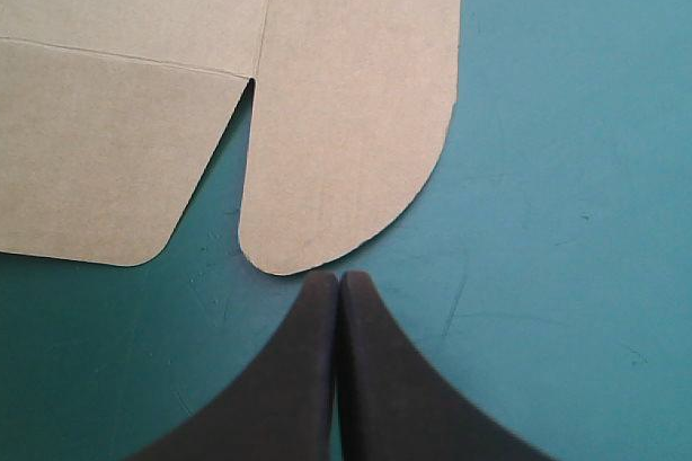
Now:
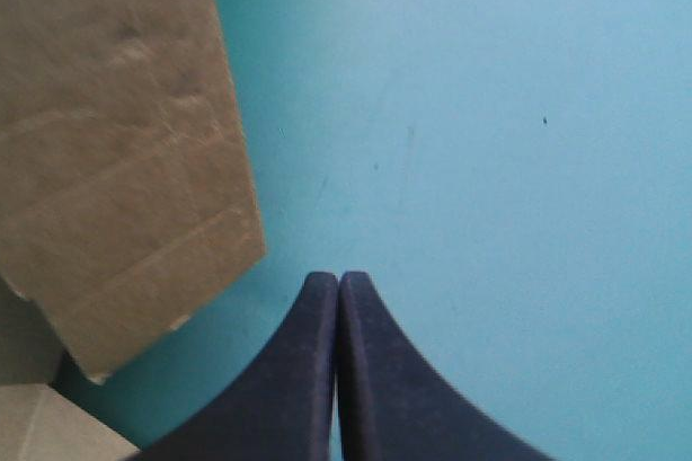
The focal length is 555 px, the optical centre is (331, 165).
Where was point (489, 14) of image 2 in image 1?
out of view
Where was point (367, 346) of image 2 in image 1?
on the gripper
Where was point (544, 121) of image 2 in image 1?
out of view
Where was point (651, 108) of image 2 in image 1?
out of view
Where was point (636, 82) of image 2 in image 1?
out of view
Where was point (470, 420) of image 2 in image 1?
on the gripper
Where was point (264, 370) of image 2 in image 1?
on the gripper
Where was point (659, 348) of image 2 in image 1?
out of view
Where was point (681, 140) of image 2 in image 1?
out of view
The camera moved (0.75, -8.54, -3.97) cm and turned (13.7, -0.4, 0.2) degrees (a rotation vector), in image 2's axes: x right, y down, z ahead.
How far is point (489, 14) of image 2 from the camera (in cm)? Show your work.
In image 1: out of view, so can't triangulate
Estimated depth ≈ 45.2 cm
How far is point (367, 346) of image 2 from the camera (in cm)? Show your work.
In image 1: it moves with the camera, so can't triangulate
Estimated depth ≈ 8.8 cm
